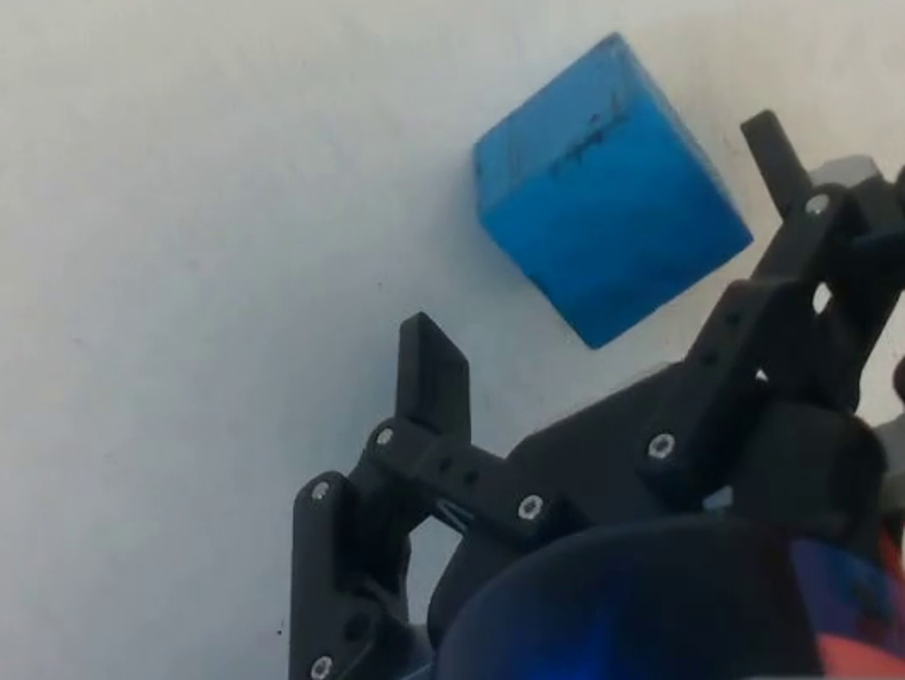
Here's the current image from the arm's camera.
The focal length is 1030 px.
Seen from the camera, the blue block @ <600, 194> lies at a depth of 24.0 centimetres.
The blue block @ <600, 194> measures 4.9 centimetres across.
